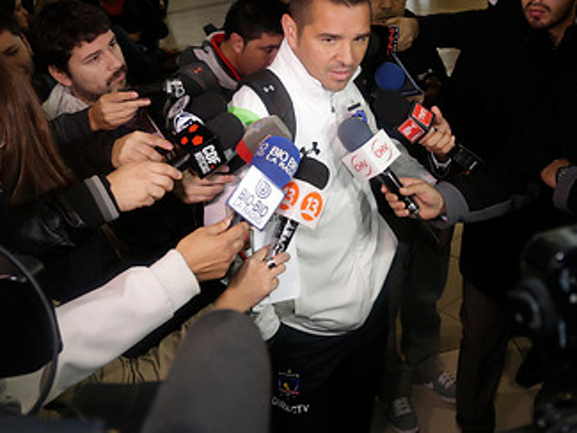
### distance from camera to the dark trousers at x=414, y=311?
2.41 meters

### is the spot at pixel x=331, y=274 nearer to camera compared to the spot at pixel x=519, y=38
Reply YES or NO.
YES

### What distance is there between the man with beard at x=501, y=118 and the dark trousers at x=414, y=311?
0.76 meters

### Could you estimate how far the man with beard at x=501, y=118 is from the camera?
2.02 meters

